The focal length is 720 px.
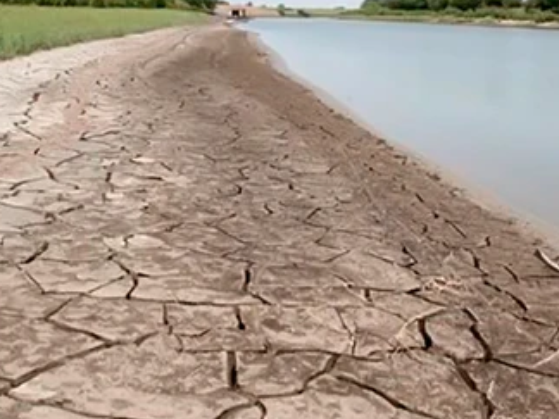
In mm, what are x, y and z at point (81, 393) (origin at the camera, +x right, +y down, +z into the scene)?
(-643, 605, 2475)

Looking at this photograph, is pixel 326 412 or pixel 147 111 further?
pixel 147 111

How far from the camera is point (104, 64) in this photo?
1498 cm

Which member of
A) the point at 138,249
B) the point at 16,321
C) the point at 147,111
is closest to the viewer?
the point at 16,321

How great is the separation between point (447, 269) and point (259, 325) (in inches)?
55.6

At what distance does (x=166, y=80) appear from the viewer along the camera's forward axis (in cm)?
1335

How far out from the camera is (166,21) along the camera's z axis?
140 ft

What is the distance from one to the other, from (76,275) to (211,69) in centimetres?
1361

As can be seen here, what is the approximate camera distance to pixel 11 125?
7.27m

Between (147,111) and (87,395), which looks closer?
(87,395)

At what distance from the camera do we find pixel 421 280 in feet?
12.4

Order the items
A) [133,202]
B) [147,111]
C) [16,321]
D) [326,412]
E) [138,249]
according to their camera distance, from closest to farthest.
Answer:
[326,412], [16,321], [138,249], [133,202], [147,111]

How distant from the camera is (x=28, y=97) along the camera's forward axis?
30.5 ft

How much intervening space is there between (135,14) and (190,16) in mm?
18855

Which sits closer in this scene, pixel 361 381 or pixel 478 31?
pixel 361 381

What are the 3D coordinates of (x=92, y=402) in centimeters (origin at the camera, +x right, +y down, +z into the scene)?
(-60, 62, 242)

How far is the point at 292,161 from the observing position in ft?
22.4

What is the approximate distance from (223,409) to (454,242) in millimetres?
2653

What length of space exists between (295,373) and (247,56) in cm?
2041

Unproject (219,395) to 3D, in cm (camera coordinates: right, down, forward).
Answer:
(-20, 63, 250)

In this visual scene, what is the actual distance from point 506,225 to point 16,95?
21.6ft

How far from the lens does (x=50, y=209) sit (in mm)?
4571

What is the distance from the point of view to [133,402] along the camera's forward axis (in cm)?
244
